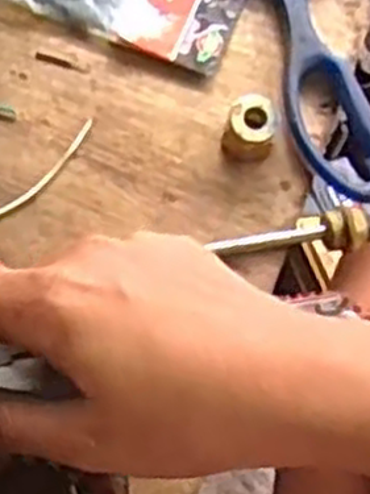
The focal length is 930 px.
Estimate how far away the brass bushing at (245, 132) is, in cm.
40.4
